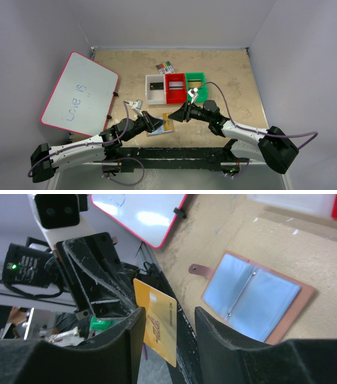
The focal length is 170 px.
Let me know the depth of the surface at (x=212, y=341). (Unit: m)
0.084
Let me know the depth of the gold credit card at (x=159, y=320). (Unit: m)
0.157
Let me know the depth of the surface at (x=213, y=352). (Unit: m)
0.082
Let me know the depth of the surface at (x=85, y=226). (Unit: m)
0.218
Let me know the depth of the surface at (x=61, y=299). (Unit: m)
0.957
